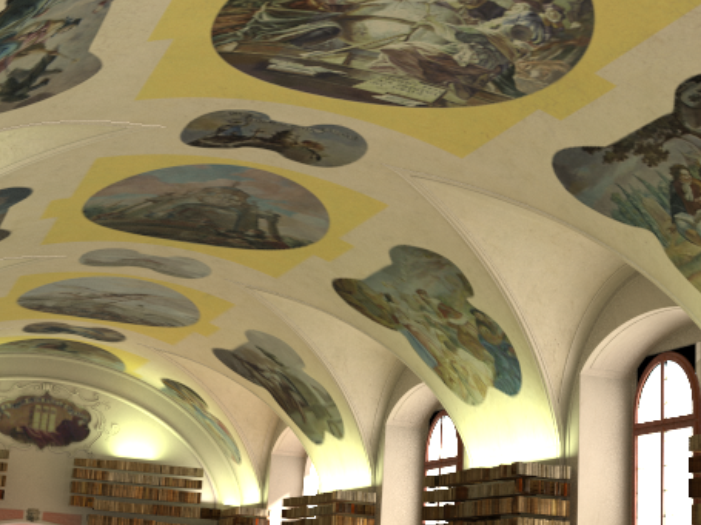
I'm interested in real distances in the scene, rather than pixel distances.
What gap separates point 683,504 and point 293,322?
945 centimetres

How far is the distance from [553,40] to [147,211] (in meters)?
9.39

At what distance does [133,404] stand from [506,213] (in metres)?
19.6

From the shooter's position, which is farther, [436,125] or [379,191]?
[379,191]

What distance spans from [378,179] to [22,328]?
616 inches

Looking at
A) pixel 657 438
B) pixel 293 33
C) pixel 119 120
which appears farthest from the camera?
pixel 657 438

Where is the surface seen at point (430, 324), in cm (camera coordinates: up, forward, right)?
(-102, 2264, 132)

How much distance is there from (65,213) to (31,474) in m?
15.7

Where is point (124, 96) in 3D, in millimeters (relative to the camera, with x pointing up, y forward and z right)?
(1919, 15700, -2614)

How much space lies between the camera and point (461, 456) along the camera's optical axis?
26493 millimetres

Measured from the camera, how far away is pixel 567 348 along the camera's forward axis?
20.8 metres

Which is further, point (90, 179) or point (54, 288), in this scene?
point (54, 288)

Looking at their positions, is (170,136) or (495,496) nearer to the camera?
(170,136)

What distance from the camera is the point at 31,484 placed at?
34973 mm

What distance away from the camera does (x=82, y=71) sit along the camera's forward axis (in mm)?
14320

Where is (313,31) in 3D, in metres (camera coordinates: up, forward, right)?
(2.44, 14.41, -0.39)

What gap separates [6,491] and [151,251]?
13.1 meters

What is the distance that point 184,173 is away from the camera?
19532mm

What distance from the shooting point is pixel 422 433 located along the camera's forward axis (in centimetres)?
2829

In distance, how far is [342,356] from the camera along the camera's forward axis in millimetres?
27232

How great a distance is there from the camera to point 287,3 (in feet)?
44.7

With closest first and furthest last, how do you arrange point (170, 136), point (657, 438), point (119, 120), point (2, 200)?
point (119, 120)
point (170, 136)
point (2, 200)
point (657, 438)

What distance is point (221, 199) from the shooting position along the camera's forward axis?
20822 mm
